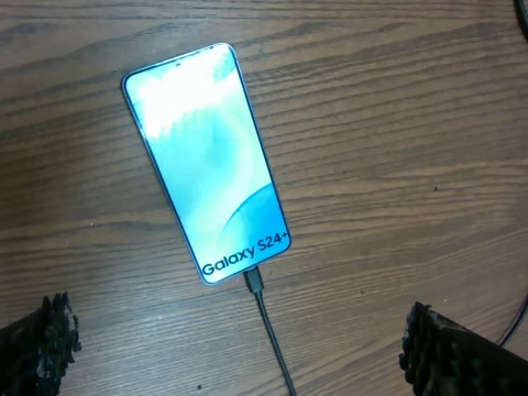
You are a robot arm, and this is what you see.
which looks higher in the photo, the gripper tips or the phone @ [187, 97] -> The phone @ [187, 97].
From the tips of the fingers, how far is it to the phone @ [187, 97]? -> 17.1 centimeters.
